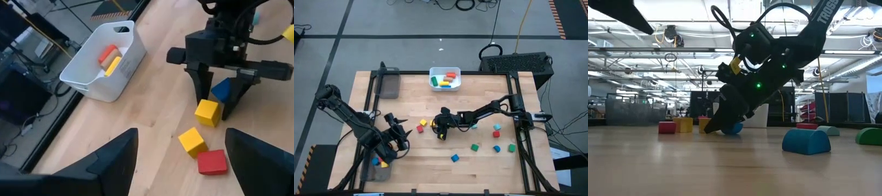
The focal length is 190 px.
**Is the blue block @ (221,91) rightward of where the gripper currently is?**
yes

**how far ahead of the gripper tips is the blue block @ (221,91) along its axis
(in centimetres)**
20.2

